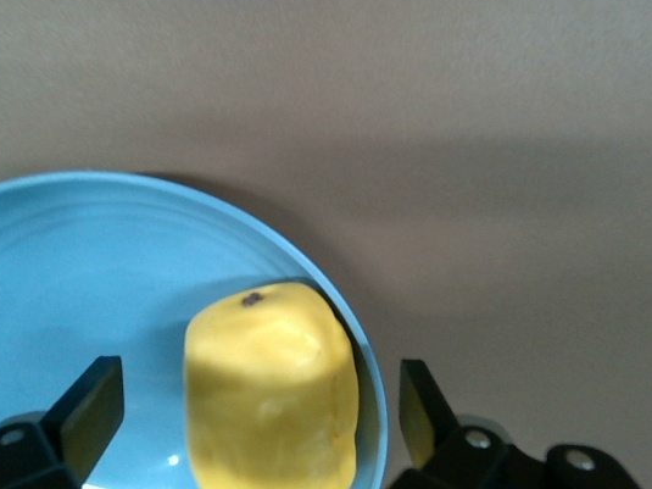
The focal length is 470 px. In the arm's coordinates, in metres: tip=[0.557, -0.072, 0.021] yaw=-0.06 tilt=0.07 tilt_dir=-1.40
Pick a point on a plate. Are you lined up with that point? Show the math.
Plate: pixel (40, 274)
Spot straight below the gripper: (265, 370)
Gap right in the image ≈ -0.088 m
Gap up in the image ≈ 0.028 m
Image right, in the arm's axes = (cos(yaw), sin(yaw)) = (cos(-0.06), sin(-0.06)) = (0.998, -0.060)
Image up, in the arm's axes = (-sin(yaw), cos(yaw)) = (0.060, 0.998)
Move = gap right * image right + gap up * image up = -0.088 * (0.998, -0.060) + 0.028 * (0.060, 0.998) = (-0.086, 0.033) m
Goal = tip + move = (0.557, -0.072) + (-0.086, 0.033) = (0.471, -0.039) m
Distance to move = sqrt((-0.086)^2 + 0.033^2) = 0.092 m
Lined up (within 0.02 m)? 0.092 >= 0.02, so no
